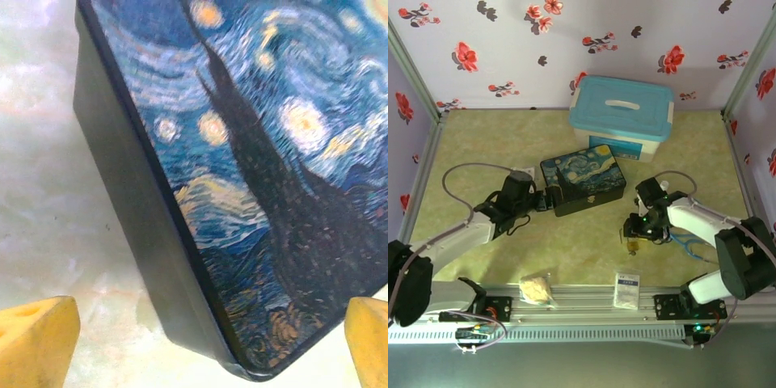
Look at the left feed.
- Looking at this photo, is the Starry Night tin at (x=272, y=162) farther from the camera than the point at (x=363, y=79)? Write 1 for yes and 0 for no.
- 0
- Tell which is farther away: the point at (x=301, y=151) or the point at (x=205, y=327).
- The point at (x=301, y=151)
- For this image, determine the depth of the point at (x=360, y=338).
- 3.3 inches
